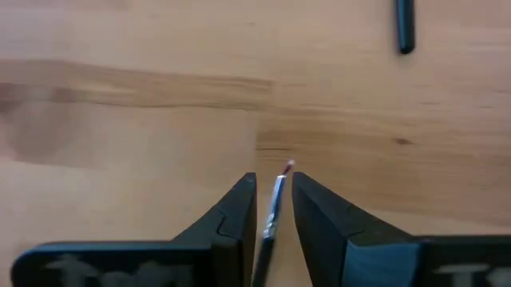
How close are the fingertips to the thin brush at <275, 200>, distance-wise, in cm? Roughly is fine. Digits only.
2
